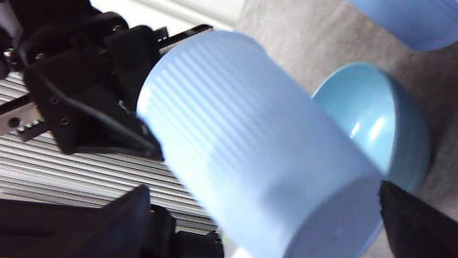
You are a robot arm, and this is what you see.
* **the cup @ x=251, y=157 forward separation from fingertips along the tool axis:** 1 inch
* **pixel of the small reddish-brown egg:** can't see any small reddish-brown egg
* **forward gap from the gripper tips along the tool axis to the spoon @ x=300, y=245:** no spoon in view
